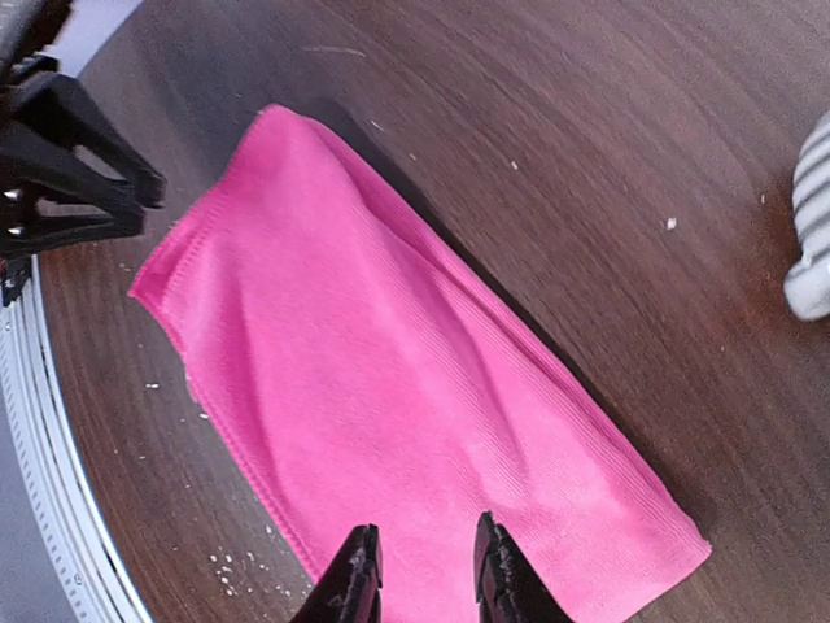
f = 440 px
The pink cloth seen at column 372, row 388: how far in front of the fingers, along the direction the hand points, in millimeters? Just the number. 101
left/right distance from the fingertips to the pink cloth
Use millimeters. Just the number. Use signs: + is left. +24
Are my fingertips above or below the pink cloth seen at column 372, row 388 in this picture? below
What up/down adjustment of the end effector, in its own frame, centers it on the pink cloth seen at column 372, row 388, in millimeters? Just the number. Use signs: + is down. +24
